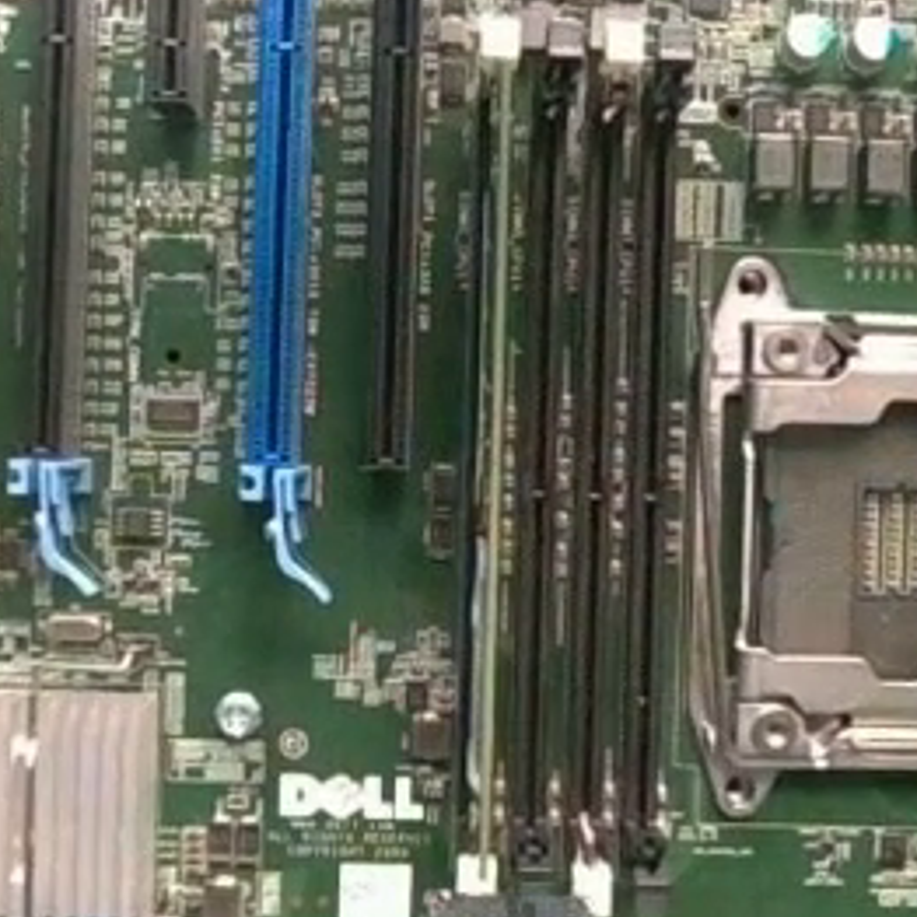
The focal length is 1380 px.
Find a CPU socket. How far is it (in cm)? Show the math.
Location: (883, 477)
Endpoints: (892, 772), (903, 317)
Apparent size = √((903 − 892)² + (772 − 317)²) = 455 px
Physical size ≈ 8.4 cm
Distance from the camera = focal length × physical size / apparent size = 1380 × 8.4 / 455 = 25.5 cm
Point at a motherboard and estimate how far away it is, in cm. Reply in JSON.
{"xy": [425, 320], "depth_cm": 25.8}
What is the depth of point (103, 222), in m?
0.257
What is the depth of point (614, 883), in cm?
25.5
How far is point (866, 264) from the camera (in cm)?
26.0
